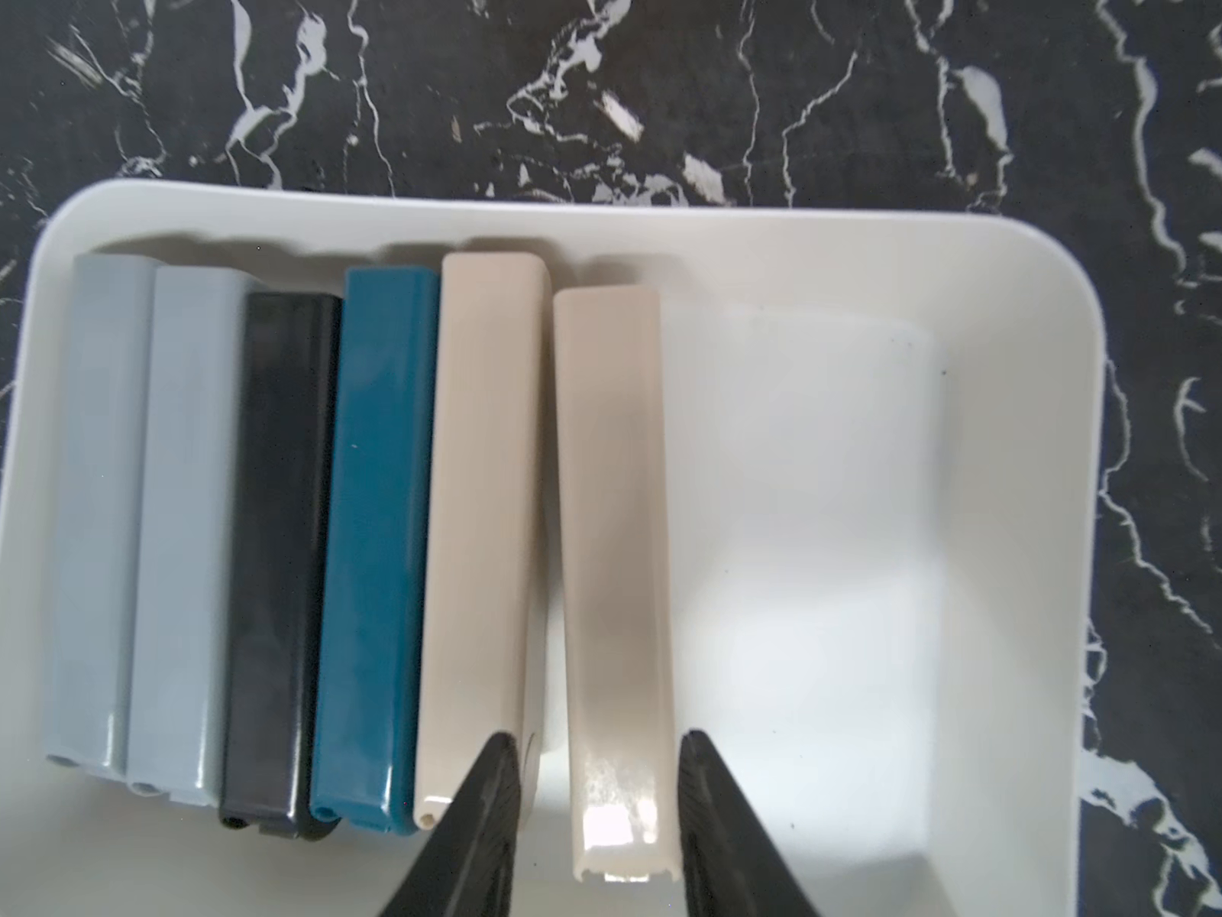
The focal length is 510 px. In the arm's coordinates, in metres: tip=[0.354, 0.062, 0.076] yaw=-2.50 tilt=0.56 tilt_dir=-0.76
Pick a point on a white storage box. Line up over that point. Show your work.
White storage box: pixel (884, 348)
Spot straight below the gripper: (618, 703)
Offset right in the image ≈ 0.076 m
Offset up in the image ≈ 0.088 m
Image right, in the arm's axes = (cos(yaw), sin(yaw)) = (cos(-2.50), sin(-2.50)) = (-0.801, -0.598)
Image up, in the arm's axes = (-sin(yaw), cos(yaw)) = (0.598, -0.801)
Move = offset right × image right + offset up × image up = 0.076 × (-0.801, -0.598) + 0.088 × (0.598, -0.801) = (-0.008, -0.116) m
New position = tip + move = (0.354, 0.062) + (-0.008, -0.116) = (0.346, -0.054) m
Distance to move = √((-0.008)² + (-0.116)²) = 0.116 m
Lined up already (within 0.02 m)? 0.116 ≥ 0.02, so no
